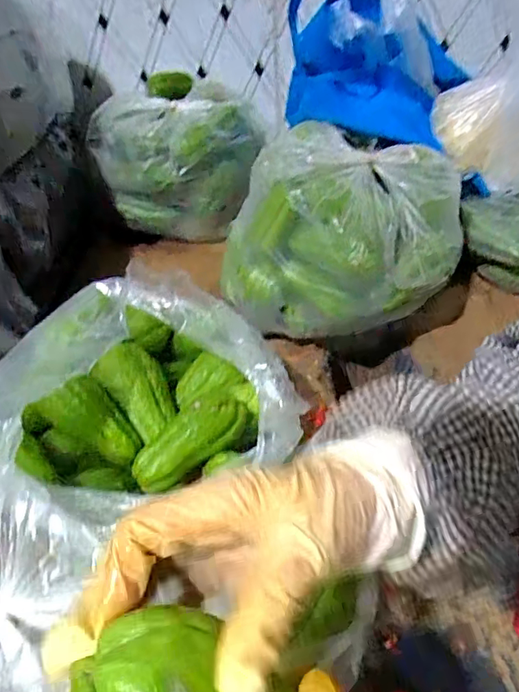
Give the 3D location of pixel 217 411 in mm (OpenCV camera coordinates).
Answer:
(-42, 67, 509)

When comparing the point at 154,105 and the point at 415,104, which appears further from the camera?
the point at 154,105

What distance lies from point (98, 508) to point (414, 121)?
2.441ft

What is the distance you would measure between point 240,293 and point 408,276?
0.735ft

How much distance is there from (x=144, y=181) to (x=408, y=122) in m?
0.44

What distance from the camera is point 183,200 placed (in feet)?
2.92

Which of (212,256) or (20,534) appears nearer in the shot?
(20,534)

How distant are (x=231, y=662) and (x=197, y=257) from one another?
817mm

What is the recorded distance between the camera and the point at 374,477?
0.22m

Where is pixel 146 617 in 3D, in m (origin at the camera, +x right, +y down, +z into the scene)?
(-0.041, 0.098, 0.179)

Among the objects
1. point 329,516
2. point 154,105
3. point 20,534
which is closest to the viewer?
point 329,516

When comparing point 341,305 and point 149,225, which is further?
point 149,225

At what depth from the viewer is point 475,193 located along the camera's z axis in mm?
768

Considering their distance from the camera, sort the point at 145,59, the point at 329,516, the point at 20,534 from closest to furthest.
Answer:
the point at 329,516 < the point at 20,534 < the point at 145,59

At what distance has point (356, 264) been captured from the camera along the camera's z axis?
0.60 m

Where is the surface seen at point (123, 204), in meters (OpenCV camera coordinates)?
(-0.247, -0.256, 0.924)

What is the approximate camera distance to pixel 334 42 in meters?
0.69

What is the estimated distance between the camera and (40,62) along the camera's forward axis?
913 millimetres

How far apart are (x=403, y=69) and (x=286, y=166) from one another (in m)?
0.26

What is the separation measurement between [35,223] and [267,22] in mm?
592

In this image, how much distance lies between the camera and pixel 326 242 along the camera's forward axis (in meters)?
0.61

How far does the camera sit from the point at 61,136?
85.2 centimetres

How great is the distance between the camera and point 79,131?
85.4cm
